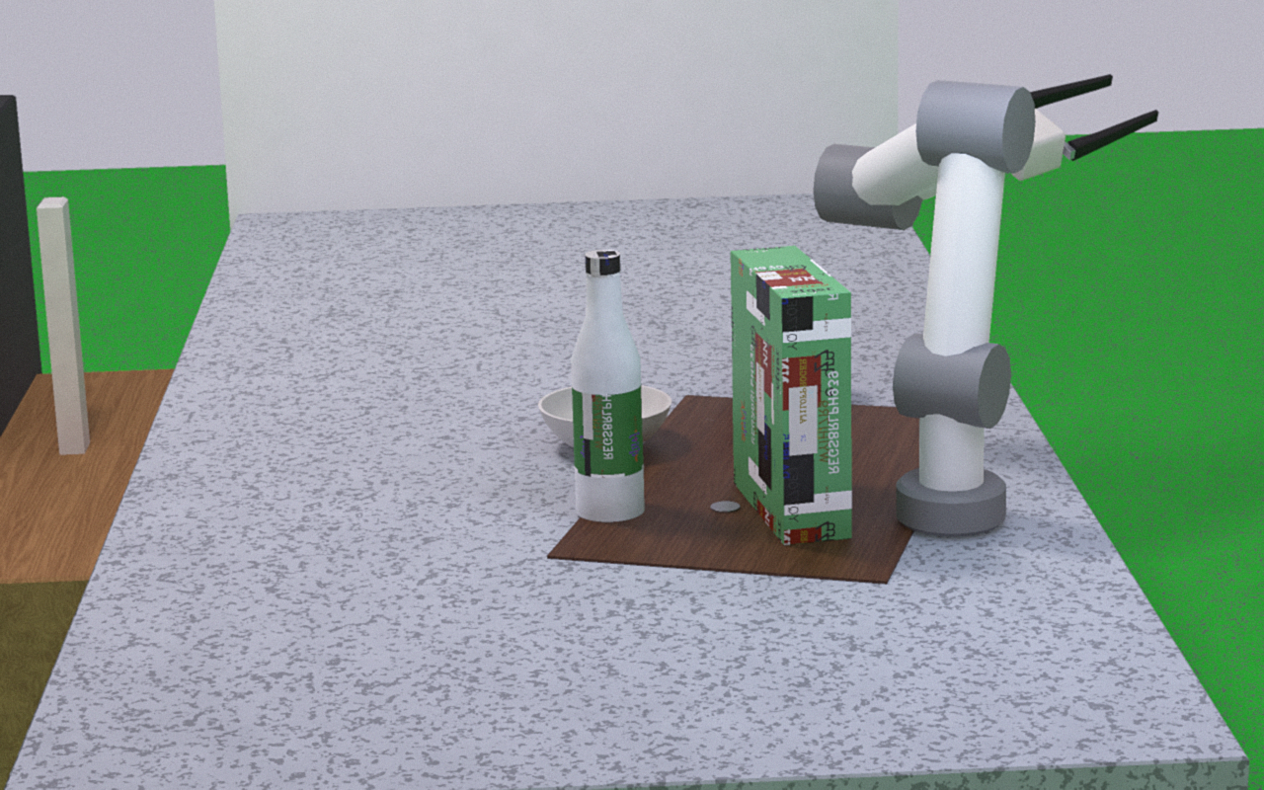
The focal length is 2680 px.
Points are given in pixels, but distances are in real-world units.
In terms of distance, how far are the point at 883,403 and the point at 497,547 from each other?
0.525 meters

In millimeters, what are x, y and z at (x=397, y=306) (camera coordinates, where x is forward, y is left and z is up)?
(3025, 265, 100)

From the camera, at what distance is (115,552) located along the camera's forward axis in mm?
2282

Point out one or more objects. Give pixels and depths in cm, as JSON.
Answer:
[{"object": "box", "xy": [792, 393], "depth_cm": 220.9}, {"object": "bottle", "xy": [606, 401], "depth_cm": 228.3}]

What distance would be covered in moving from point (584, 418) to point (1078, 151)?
550mm

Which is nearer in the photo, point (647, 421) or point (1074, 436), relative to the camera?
point (647, 421)

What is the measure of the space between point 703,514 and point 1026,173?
457 mm

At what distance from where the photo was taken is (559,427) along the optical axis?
2.469 m

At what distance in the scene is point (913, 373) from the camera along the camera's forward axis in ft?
7.353

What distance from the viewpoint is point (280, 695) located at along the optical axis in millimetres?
1980

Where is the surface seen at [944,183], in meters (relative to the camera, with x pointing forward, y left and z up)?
(2.229, -0.260, 0.176)

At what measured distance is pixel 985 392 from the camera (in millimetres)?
2227

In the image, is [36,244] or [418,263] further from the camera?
[36,244]

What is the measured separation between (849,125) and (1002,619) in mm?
1502

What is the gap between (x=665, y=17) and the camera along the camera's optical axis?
11.282ft

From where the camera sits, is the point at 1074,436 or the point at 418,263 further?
the point at 1074,436

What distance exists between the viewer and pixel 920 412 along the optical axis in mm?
2255

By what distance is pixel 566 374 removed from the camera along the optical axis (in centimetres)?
275.2
